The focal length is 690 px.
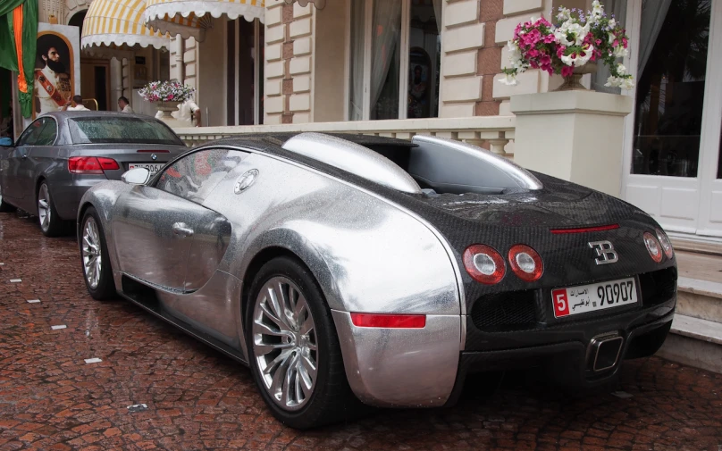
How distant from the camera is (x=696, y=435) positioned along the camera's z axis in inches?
122

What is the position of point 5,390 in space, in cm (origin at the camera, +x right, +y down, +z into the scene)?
(-176, 82, 342)

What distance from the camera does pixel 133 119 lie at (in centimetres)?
849

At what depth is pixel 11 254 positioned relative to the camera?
7.07 metres

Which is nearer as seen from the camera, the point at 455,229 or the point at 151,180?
the point at 455,229

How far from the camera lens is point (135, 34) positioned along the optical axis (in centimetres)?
1653

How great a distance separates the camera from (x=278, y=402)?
3.04m

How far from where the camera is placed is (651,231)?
10.5ft

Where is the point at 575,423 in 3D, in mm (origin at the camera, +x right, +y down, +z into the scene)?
(989, 913, 3184)

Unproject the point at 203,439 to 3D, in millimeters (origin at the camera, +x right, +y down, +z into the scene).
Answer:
(-664, 903, 2912)

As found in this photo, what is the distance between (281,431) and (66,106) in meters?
15.5

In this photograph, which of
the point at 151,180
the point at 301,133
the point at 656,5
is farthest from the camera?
the point at 656,5

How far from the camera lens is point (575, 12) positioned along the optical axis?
6.65 meters

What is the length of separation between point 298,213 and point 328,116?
943 cm

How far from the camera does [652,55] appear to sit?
7.18m

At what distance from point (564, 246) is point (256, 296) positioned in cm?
136

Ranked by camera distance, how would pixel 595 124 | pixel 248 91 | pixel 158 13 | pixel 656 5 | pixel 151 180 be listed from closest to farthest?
pixel 151 180
pixel 595 124
pixel 656 5
pixel 158 13
pixel 248 91

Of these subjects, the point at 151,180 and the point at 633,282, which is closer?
the point at 633,282

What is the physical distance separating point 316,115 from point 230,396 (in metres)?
9.20

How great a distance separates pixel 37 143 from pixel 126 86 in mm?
17086

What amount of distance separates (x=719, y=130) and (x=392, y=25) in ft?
19.7

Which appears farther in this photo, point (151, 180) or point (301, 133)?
point (151, 180)

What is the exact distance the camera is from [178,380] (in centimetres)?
360
